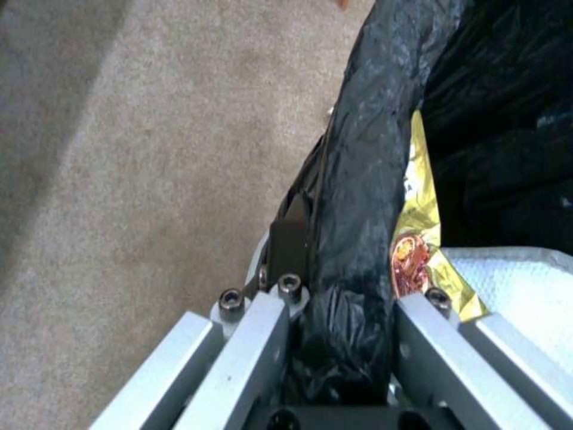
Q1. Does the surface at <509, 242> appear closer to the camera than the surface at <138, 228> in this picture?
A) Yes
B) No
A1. A

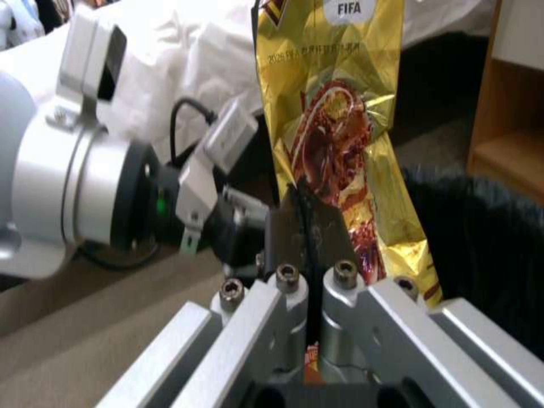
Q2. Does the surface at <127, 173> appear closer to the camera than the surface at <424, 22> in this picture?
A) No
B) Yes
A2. B

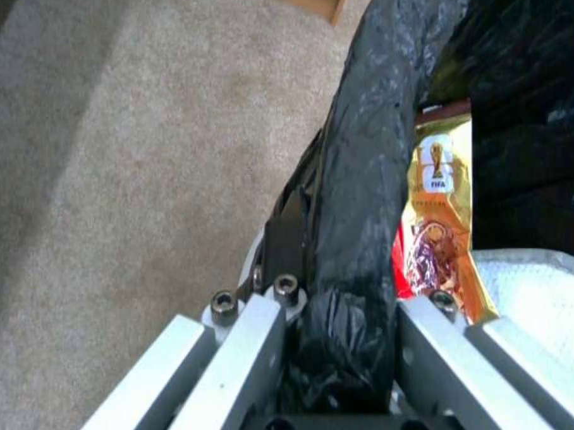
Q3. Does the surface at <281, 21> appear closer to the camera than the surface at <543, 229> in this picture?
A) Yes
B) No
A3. B

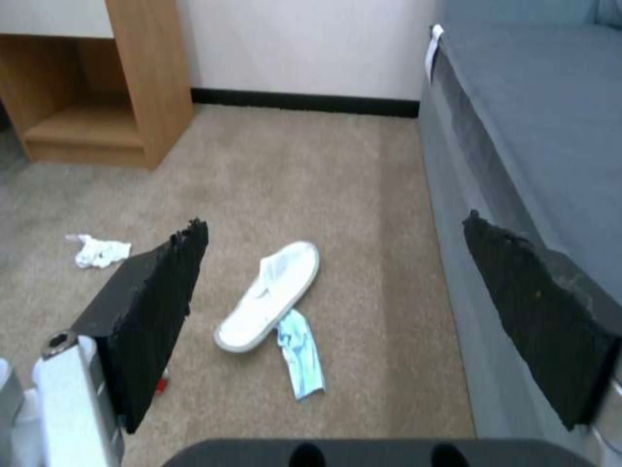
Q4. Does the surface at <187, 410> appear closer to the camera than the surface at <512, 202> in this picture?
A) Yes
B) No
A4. B

